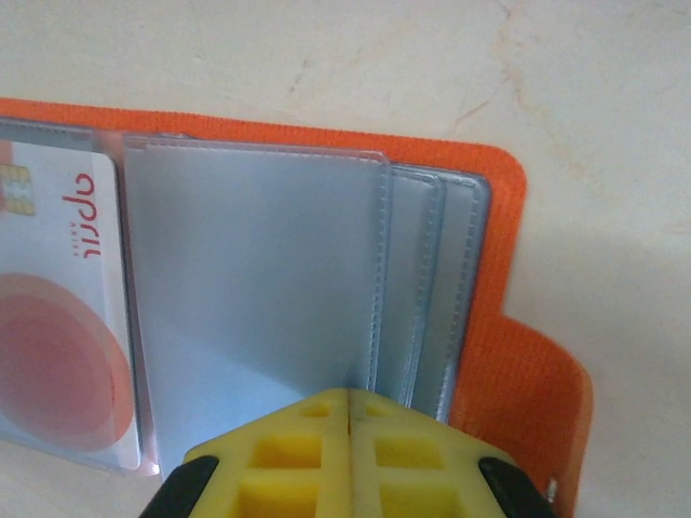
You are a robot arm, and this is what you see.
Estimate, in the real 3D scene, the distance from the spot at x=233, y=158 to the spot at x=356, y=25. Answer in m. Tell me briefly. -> ~0.033 m
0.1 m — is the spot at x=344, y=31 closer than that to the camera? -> Yes.
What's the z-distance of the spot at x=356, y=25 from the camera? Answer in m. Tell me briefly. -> It's about 0.076 m away.
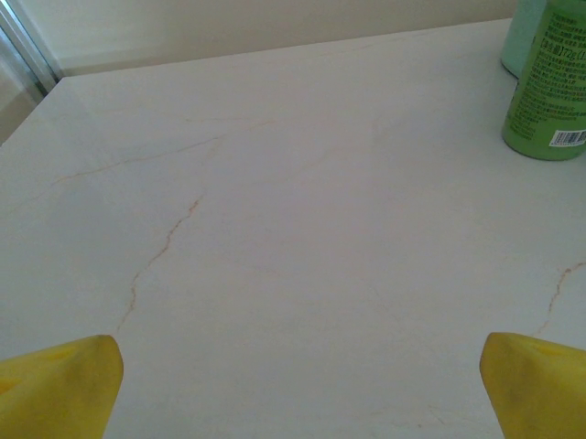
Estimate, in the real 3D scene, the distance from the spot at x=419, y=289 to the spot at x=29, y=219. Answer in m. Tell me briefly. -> ~0.259 m
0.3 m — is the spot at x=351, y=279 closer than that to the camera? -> Yes.
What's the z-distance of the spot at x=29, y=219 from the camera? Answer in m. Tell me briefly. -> It's about 0.249 m away.
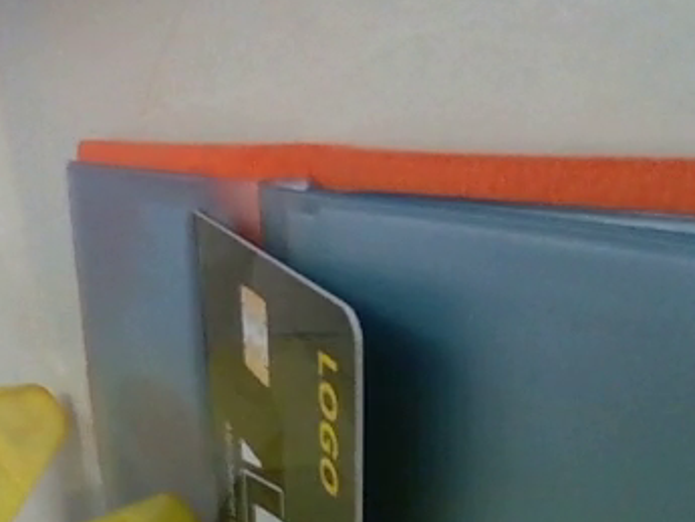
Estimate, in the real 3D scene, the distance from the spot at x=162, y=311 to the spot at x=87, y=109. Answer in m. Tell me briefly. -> ~0.052 m
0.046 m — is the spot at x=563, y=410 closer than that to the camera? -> No.
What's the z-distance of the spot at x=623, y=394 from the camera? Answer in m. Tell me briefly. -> It's about 0.067 m away.
